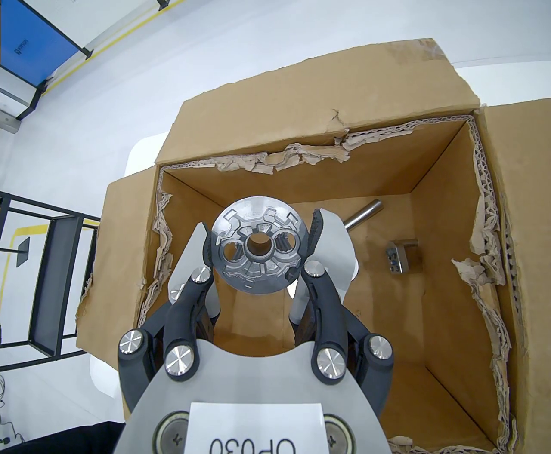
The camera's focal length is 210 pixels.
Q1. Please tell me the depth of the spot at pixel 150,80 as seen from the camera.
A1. 69.9 in

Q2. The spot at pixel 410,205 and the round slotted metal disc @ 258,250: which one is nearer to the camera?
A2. the round slotted metal disc @ 258,250

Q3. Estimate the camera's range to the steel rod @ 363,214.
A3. 11.2 in

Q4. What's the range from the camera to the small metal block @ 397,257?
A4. 9.7 in

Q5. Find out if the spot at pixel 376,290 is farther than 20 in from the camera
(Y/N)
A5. N

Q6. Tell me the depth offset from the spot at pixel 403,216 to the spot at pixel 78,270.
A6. 48.2 in

